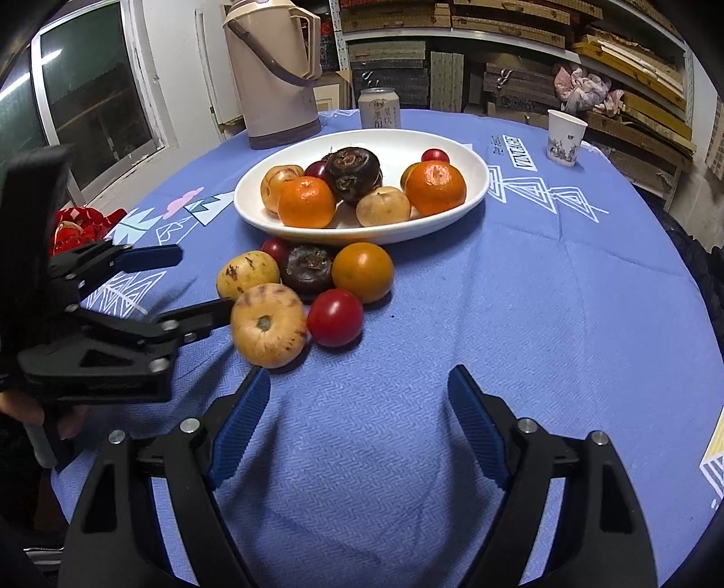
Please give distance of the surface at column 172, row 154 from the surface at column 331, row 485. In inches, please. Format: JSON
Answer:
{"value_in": 62.1}
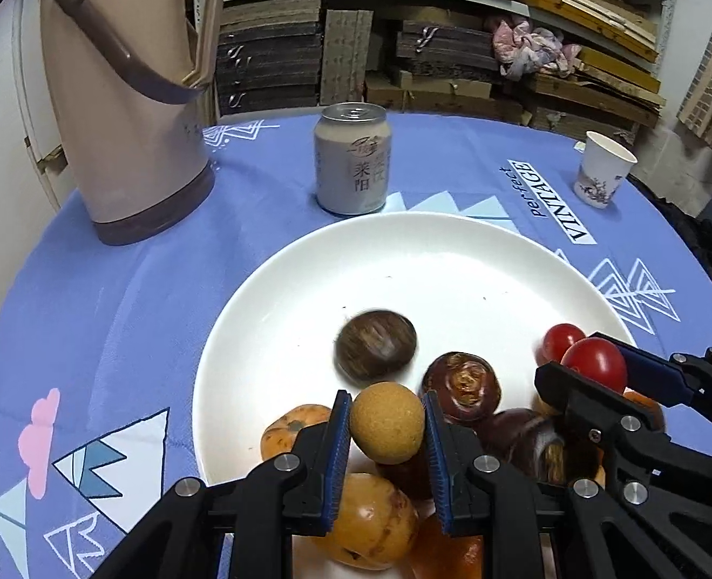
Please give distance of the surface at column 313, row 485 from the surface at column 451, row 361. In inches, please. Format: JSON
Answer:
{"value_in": 4.2}
